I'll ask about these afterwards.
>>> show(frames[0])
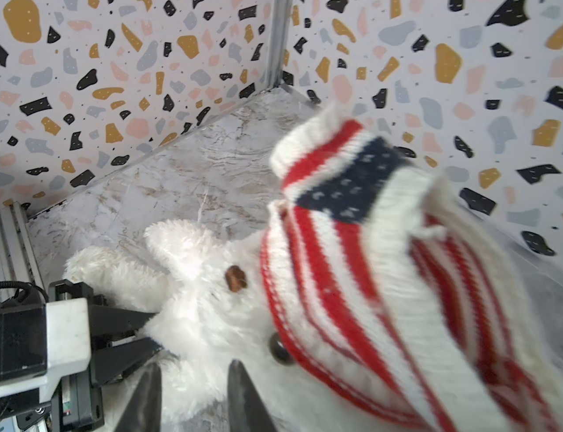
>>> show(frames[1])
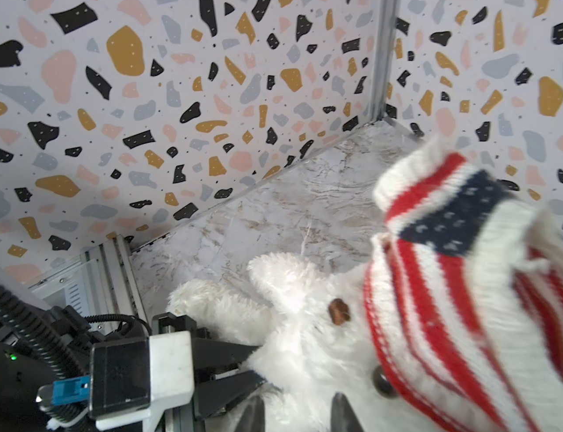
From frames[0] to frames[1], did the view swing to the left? Yes
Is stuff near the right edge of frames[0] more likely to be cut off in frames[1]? Yes
